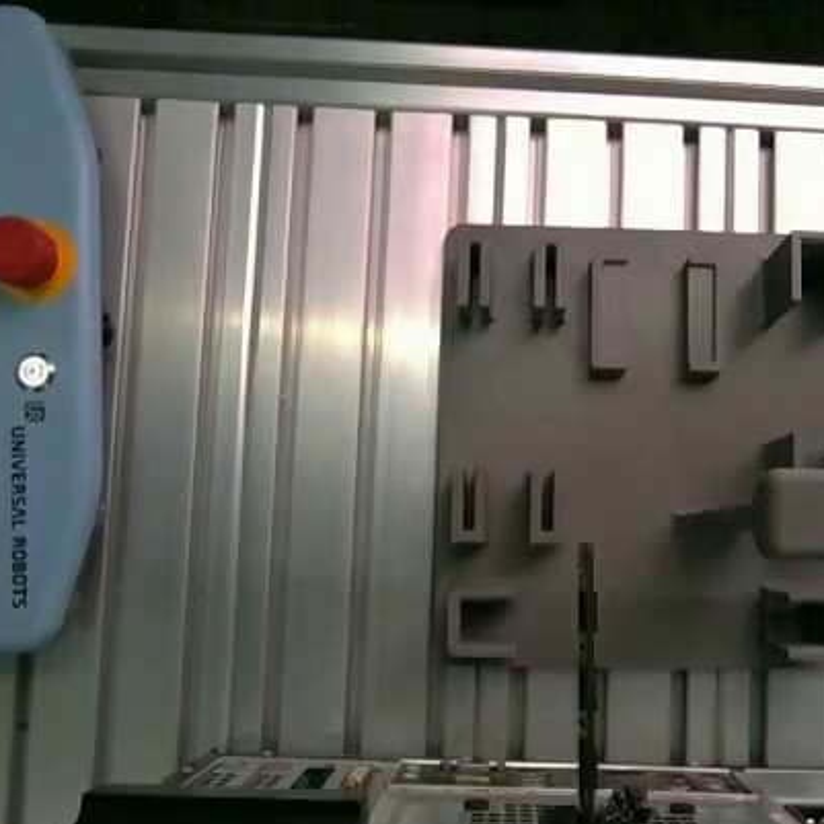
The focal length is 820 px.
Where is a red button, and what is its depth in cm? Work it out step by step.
Position in the image: (15, 251)
Opposite edges: (0, 281), (34, 225)
Apparent size = sqrt((34 - 0)^2 + (281 - 225)^2) = 66 px
Actual size: about 2.8 cm
Depth = focal length * actual size / apparent size = 820 * 2.8 / 66 = 34.8 cm
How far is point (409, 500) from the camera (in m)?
0.400
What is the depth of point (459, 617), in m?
0.363
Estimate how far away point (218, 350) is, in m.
0.402
